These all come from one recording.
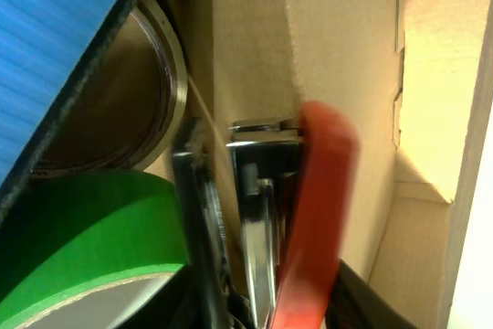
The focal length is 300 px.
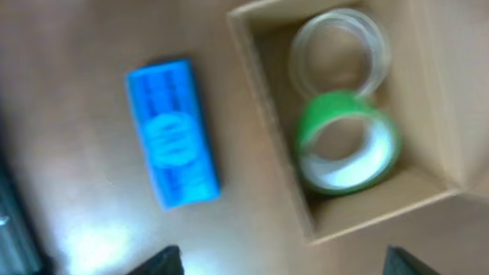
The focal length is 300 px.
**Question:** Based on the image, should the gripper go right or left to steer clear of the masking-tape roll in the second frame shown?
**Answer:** left

